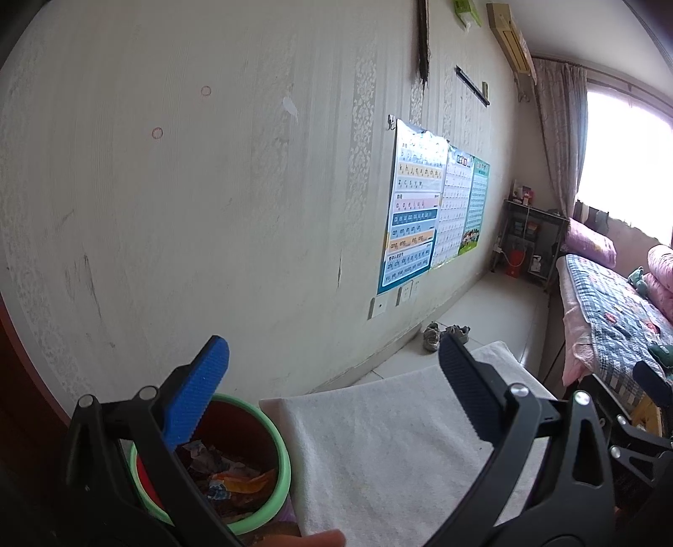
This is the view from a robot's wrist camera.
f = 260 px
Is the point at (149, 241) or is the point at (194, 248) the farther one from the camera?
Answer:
the point at (194, 248)
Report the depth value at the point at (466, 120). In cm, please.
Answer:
around 100.3 centimeters
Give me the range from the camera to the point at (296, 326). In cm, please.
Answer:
around 67.1 centimeters
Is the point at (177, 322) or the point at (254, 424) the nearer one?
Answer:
the point at (254, 424)
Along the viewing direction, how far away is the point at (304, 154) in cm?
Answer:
around 51.3 centimeters
